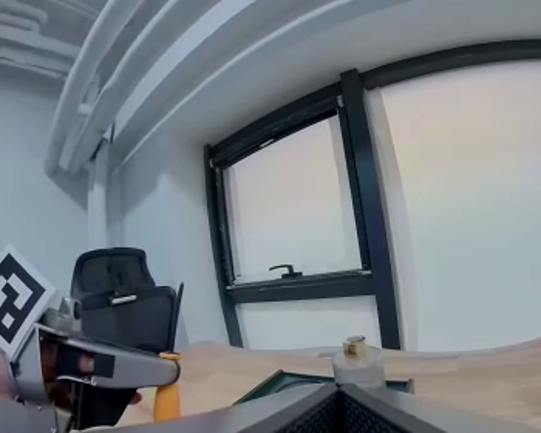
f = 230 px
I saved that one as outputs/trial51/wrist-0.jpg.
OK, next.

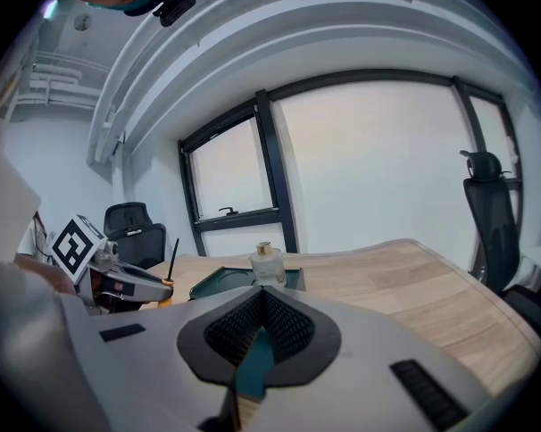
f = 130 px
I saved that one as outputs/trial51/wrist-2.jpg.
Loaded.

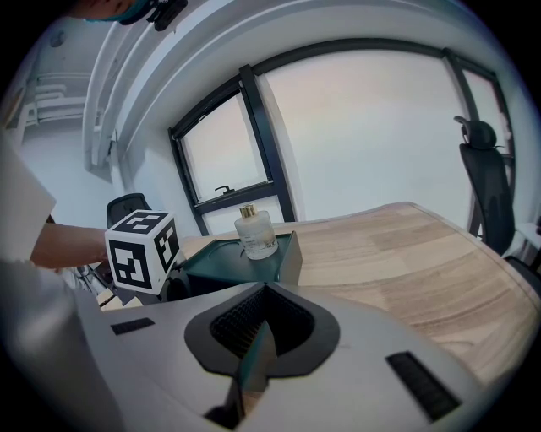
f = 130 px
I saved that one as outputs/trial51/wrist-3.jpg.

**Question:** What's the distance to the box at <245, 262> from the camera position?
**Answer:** About 0.225 metres.

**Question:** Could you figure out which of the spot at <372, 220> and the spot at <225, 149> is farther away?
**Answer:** The spot at <225, 149>.

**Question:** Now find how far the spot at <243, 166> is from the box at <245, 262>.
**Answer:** About 0.806 metres.

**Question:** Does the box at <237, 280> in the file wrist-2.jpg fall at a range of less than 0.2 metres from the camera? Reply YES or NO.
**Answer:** NO.

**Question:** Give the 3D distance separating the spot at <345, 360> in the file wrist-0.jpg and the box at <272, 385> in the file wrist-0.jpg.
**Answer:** About 0.171 metres.

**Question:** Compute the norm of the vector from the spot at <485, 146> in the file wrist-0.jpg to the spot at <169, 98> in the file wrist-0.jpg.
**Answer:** About 1.497 metres.

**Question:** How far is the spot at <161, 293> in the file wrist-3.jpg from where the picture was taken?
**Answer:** About 0.129 metres.

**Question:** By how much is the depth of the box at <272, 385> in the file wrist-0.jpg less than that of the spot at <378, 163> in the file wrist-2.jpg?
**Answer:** 0.341 metres.

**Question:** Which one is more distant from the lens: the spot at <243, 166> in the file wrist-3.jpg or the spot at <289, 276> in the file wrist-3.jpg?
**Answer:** The spot at <243, 166> in the file wrist-3.jpg.

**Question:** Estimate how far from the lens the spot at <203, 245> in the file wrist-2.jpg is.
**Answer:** About 1.185 metres.

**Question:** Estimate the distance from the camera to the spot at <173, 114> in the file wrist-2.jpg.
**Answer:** About 0.753 metres.

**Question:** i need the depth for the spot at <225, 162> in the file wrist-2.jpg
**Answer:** About 0.982 metres.

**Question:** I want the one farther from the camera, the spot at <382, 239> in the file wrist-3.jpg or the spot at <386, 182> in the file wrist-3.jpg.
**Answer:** The spot at <386, 182> in the file wrist-3.jpg.

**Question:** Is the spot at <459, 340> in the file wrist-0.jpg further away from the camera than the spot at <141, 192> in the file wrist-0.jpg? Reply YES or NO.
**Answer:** NO.

